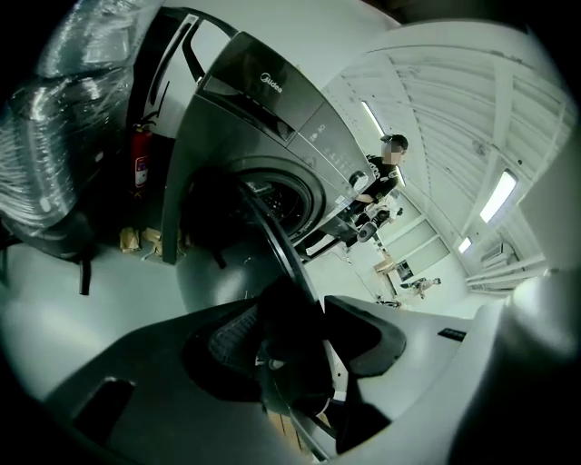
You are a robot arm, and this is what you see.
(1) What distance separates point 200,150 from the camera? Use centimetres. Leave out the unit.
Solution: 21.9
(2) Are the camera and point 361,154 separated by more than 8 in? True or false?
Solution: true
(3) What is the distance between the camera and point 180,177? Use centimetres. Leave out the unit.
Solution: 24.6
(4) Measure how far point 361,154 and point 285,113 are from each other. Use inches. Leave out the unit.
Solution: 9.7
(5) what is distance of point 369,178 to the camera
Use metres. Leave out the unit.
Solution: 0.429
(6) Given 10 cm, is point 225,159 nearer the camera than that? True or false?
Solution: false
